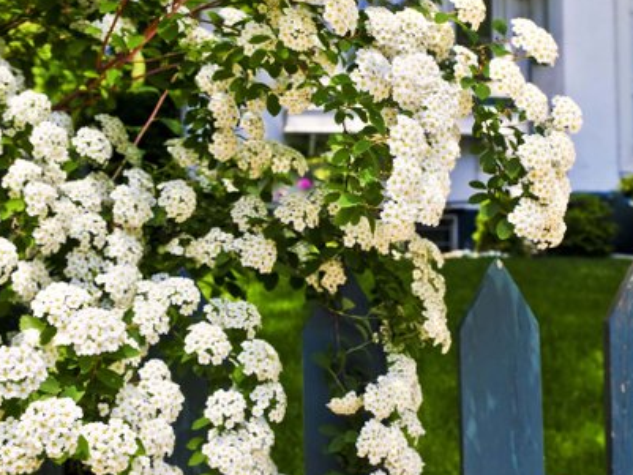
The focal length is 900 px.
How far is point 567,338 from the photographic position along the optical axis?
450 cm

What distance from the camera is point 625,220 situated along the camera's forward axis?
939 cm

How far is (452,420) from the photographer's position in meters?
3.35

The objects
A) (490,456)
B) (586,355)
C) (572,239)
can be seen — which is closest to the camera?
(490,456)

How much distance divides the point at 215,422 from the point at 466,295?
165 inches

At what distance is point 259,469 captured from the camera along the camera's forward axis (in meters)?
1.40

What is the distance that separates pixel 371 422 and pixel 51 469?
1.82 feet

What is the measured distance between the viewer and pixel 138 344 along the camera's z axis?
1.35 meters

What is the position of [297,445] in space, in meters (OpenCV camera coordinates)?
(-0.07, 0.73, 3.15)

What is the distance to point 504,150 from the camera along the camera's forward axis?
4.93 ft

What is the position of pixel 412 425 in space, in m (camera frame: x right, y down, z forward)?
(0.16, 0.32, 1.52)

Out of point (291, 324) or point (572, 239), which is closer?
point (291, 324)

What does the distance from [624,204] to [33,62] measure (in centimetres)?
826

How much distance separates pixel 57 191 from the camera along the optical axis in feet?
5.09

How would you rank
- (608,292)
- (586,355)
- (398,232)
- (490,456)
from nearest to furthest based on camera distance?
1. (398,232)
2. (490,456)
3. (586,355)
4. (608,292)

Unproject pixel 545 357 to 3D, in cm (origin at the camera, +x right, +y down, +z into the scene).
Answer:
(108, 57, 419)

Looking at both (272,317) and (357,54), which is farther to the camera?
(272,317)

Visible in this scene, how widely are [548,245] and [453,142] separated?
30cm

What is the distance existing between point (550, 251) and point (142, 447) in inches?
333

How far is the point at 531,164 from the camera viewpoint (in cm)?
142

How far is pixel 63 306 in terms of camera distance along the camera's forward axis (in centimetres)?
128

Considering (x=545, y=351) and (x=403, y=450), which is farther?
(x=545, y=351)

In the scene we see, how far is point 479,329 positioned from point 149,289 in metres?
0.61
